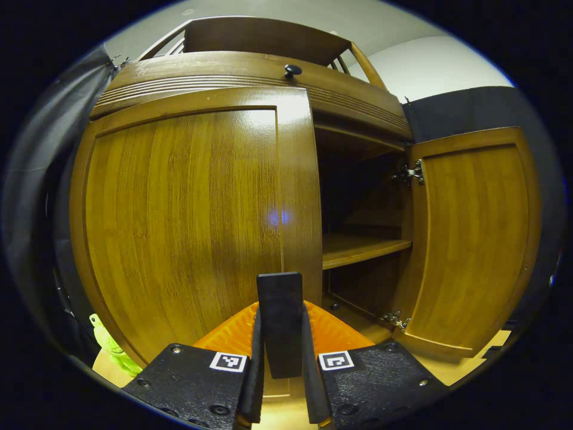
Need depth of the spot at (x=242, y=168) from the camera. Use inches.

5.5

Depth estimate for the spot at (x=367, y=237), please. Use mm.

419

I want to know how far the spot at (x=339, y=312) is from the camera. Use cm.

52.2

